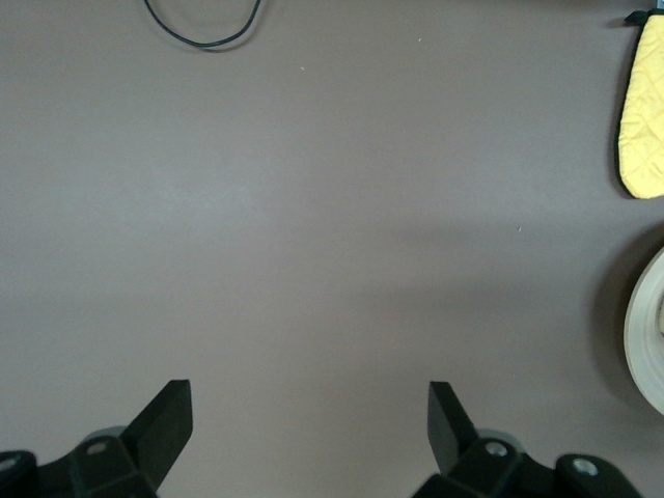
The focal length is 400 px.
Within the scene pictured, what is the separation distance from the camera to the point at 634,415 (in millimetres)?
572

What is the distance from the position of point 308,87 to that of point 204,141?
0.499 feet

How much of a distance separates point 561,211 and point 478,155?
0.138 metres

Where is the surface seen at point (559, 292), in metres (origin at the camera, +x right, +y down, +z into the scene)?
(0.311, 0.053, 0.553)

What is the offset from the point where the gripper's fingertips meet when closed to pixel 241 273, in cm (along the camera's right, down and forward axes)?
(-11.6, -3.6, 37.5)

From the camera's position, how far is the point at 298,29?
0.513m

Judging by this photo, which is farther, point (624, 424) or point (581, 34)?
point (624, 424)

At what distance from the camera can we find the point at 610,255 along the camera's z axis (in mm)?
550

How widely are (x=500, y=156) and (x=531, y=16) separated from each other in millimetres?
182

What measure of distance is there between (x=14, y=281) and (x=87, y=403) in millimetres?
192

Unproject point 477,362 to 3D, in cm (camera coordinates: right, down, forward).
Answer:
(19.8, 15.2, 55.8)

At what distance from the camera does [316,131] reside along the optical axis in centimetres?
52.5

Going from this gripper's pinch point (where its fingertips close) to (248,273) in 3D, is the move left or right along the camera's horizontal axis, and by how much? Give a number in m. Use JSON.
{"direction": "left", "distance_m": 0.106}

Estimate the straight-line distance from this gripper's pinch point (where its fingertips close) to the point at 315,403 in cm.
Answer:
42.0

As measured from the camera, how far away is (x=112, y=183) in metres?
0.526

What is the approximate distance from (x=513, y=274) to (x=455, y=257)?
0.083m

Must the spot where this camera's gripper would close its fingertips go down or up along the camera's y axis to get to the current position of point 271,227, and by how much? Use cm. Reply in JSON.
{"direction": "up", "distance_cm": 9.6}

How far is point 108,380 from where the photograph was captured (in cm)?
55.0

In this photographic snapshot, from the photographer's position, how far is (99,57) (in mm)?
511

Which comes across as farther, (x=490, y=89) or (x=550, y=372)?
(x=550, y=372)

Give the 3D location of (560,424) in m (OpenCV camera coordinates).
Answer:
(0.323, 0.245, 0.570)

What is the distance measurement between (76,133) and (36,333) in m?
0.275

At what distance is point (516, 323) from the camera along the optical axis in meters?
0.555

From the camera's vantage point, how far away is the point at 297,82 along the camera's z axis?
1.702ft
